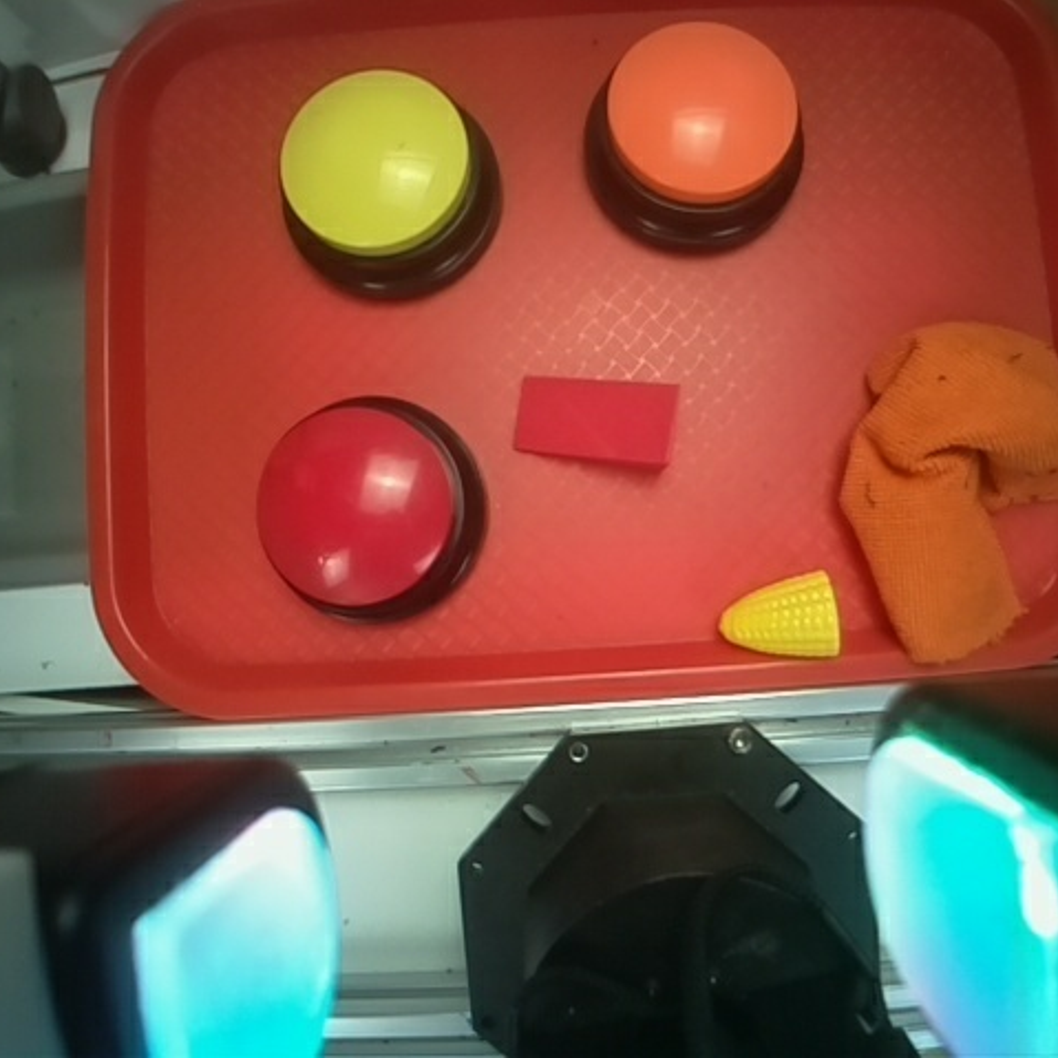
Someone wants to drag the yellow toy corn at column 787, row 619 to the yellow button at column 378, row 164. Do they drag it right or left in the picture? left
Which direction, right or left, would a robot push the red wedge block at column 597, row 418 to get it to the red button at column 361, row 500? left
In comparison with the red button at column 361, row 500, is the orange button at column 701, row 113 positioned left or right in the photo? right
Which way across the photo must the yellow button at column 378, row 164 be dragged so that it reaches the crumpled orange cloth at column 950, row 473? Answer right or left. right
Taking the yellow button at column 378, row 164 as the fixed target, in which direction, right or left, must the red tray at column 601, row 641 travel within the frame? left
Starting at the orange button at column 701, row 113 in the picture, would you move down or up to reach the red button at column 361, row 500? down
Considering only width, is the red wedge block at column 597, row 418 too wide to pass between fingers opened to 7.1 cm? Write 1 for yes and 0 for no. 0
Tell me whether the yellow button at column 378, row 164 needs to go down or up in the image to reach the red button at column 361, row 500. down
